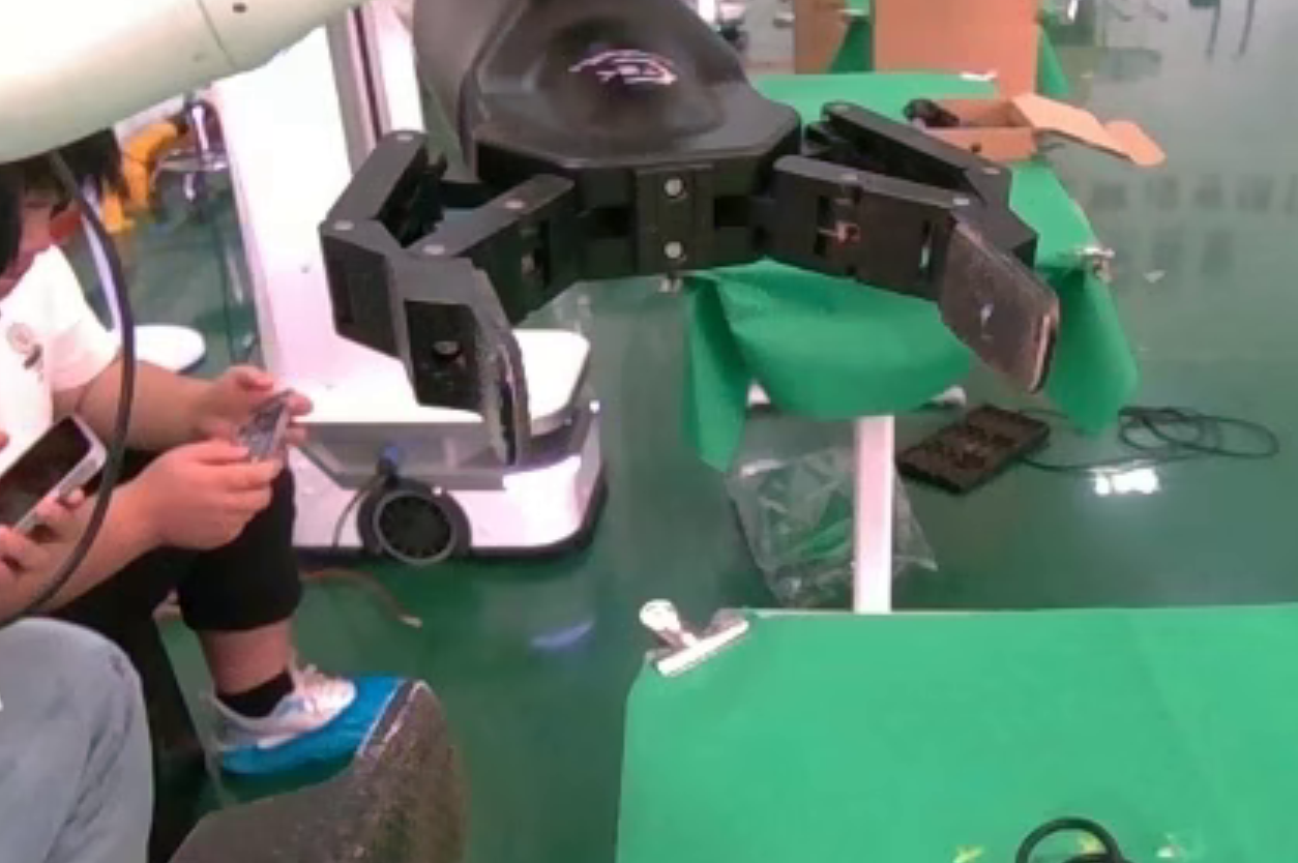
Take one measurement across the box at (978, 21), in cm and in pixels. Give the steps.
Actual size ~ 42.2 cm
Opposite edges: (877, 21), (1038, 21)
Size in pixels = 1038 - 877 = 161 px
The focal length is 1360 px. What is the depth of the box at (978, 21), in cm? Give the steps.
Depth = focal length * actual size / size in pixels = 1360 * 42.2 / 161 = 356.5 cm
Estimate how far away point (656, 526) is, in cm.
262.4
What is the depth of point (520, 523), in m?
2.450
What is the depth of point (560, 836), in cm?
190.4
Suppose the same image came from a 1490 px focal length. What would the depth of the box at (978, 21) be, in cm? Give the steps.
Depth = focal length * actual size / size in pixels = 1490 * 42.2 / 161 = 390.5 cm
